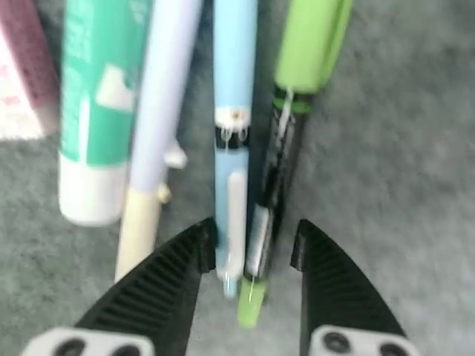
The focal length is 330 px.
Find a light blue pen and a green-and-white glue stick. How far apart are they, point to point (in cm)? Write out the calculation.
Light blue pen: at (234, 111), depth ≈ 10.4 cm
Green-and-white glue stick: at (100, 111), depth ≈ 9.9 cm
Gap across the image ≈ 3.9 cm
Depth gap = 10.4 - 9.9 = 0.5 cm
Total distance = √(gap across the image² + depth gap²) = √(3.9² + 0.5²) = 3.9 cm
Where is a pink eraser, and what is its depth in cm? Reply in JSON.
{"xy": [22, 81], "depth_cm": 9.6}
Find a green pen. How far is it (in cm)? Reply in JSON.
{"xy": [305, 67], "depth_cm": 9.7}
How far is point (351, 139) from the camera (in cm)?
11.1
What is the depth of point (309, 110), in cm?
10.6
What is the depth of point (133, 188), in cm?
11.5
